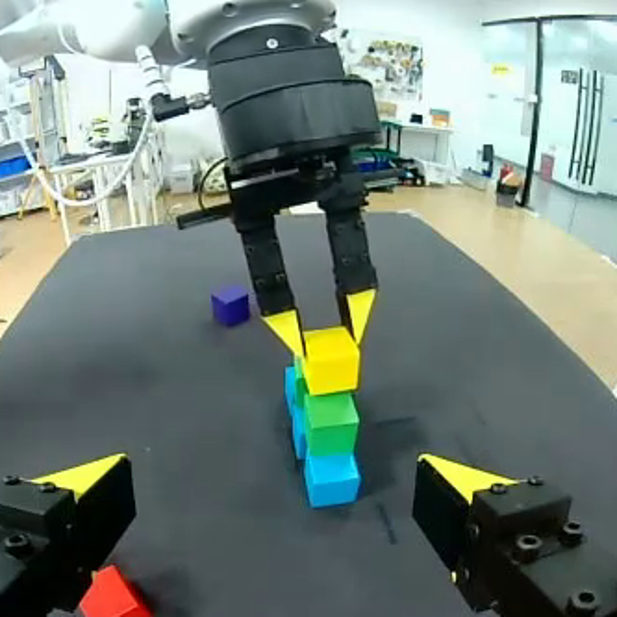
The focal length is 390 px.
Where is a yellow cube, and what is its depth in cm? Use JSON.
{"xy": [332, 351], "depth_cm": 23.7}
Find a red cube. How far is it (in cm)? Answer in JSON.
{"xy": [113, 606], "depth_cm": 14.7}
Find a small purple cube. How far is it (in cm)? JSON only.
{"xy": [228, 301], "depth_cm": 40.7}
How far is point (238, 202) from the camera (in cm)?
20.3
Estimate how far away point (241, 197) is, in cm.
20.2
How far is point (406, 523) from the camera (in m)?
0.224
